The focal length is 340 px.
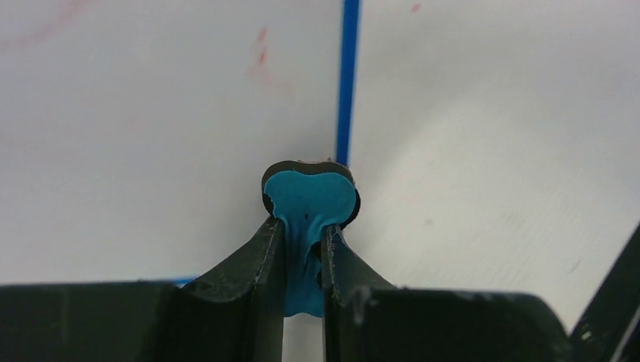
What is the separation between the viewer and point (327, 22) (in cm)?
28.1

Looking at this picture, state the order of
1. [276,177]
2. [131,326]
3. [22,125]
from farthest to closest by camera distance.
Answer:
[22,125], [276,177], [131,326]

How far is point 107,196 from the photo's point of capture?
19.9cm

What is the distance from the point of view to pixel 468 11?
0.981 feet

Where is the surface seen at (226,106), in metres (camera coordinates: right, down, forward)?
(-0.066, -0.052, 0.235)

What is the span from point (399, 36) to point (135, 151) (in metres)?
0.221

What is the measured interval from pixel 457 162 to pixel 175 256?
0.611 ft

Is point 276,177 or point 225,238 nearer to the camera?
point 276,177

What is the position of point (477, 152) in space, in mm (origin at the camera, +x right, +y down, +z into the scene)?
(107, -19, 229)

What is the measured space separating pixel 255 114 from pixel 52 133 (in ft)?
0.438

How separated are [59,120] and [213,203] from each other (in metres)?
0.125

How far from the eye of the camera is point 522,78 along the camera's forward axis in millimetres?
265

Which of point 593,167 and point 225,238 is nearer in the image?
point 225,238

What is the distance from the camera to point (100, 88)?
0.236 m

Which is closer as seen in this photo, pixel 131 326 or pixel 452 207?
pixel 131 326

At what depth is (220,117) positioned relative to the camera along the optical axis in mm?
231

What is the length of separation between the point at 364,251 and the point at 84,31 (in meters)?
0.272

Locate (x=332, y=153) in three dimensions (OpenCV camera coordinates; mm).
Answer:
(8, -18, 222)

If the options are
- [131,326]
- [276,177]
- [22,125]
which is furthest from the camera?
[22,125]

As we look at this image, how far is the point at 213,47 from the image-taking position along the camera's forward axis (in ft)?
0.854

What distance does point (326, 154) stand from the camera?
0.727ft

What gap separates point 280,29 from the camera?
10.78 inches

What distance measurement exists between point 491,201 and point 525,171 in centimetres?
3.7
